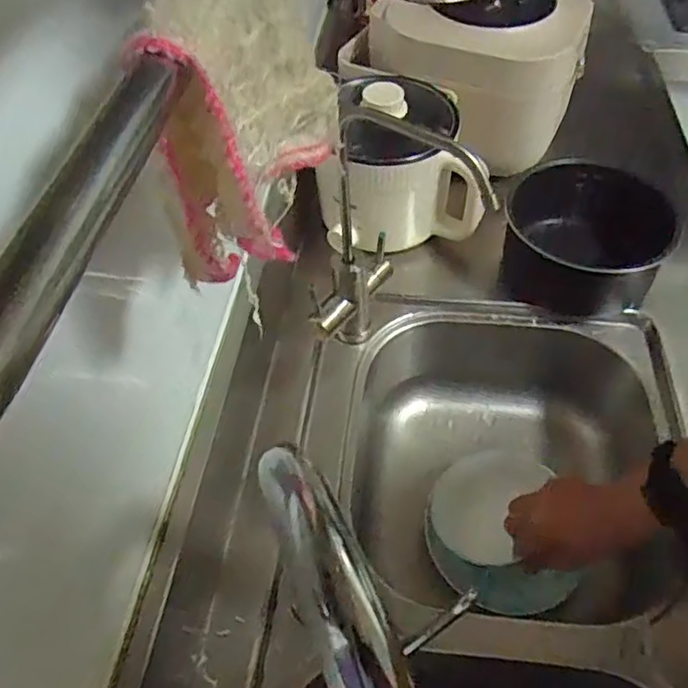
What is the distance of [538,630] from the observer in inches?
19.95

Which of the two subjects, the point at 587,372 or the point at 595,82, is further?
the point at 595,82

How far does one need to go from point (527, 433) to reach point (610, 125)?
0.78 metres

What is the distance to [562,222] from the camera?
735 mm

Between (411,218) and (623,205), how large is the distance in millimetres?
260

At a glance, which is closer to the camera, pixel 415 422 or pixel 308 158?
pixel 308 158

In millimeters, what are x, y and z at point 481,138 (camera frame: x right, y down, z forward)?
(175, -260, 751)

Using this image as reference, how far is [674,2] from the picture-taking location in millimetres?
1098

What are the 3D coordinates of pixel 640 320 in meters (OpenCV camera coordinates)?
(0.323, -0.027, 0.649)

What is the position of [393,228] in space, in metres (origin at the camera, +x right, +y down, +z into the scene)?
(0.059, -0.136, 0.707)

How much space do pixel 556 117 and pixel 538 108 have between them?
0.03 metres

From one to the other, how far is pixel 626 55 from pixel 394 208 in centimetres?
74.2

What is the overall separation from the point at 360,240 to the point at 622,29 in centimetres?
76.2

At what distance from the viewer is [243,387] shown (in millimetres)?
653

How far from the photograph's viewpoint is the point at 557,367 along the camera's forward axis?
0.71 meters

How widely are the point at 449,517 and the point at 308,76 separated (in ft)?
1.64

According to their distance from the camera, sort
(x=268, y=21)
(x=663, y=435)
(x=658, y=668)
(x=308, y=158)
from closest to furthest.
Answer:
(x=268, y=21) < (x=308, y=158) < (x=658, y=668) < (x=663, y=435)

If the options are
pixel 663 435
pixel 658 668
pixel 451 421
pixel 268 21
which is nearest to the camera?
pixel 268 21

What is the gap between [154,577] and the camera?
0.43 meters

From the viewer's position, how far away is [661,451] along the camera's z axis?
512 mm

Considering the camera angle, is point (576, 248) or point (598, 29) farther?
point (598, 29)

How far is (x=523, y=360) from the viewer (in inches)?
28.51

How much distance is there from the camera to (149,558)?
434 mm
